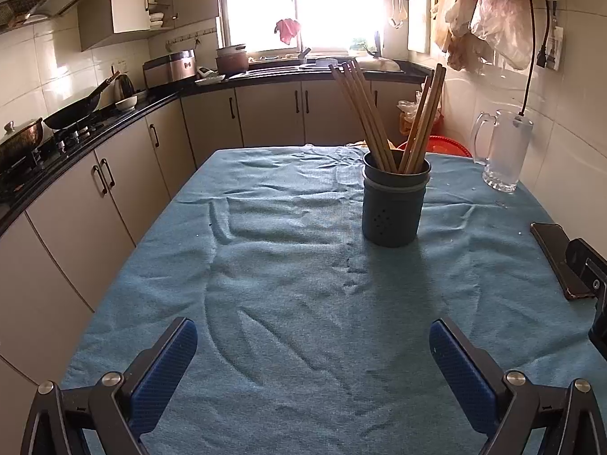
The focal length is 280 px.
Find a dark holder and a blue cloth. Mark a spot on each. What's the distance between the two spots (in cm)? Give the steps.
Dark holder: pixel (391, 197), depth ≈ 29.5 cm
Blue cloth: pixel (312, 402), depth ≈ 20.0 cm
Gap across the image ≈ 20.3 cm
Depth gap = 29.5 - 20.0 = 9.5 cm
Straight-line distance = sqrt(gap across the image^2 + depth gap^2) = sqrt(20.3^2 + 9.5^2) = 22.4 cm
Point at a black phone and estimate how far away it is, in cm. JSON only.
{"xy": [551, 237], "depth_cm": 33.0}
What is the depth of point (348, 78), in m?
0.287
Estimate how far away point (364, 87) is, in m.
0.288
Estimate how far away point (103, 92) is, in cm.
116.8
